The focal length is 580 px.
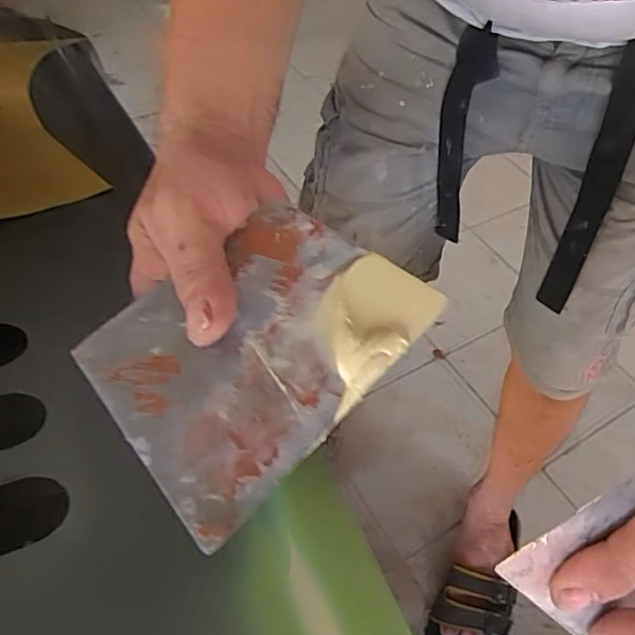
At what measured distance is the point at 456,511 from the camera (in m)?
0.963

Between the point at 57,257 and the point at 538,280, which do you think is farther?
the point at 538,280

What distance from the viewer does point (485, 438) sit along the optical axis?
1.030 m

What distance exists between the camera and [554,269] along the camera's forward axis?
1.719 feet

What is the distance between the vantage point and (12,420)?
35.3 centimetres

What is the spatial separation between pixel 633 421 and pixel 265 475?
1021mm

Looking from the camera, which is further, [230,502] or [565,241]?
[565,241]

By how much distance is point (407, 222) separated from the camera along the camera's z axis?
24.04 inches

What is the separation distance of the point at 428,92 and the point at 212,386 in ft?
1.260

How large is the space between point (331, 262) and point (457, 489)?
817 millimetres

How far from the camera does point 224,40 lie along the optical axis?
329 mm

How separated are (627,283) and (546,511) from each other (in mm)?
603

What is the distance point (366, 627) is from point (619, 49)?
0.455 m

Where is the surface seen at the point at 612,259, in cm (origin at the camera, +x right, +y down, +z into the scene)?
(27.1, -5.3, 49.2)

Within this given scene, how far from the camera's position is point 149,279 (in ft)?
0.894

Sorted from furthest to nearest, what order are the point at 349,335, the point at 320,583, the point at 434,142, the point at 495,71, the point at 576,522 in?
the point at 434,142, the point at 495,71, the point at 320,583, the point at 349,335, the point at 576,522

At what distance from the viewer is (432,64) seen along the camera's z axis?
510 millimetres

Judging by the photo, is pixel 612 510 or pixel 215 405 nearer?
pixel 612 510

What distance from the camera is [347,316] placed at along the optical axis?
26.0 cm

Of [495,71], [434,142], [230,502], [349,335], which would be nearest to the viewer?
[230,502]

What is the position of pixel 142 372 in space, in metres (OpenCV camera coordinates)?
(-0.069, 0.023, 0.251)

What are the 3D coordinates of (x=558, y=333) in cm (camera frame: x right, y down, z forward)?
(23.8, 1.6, 53.7)

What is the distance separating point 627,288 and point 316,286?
372 millimetres
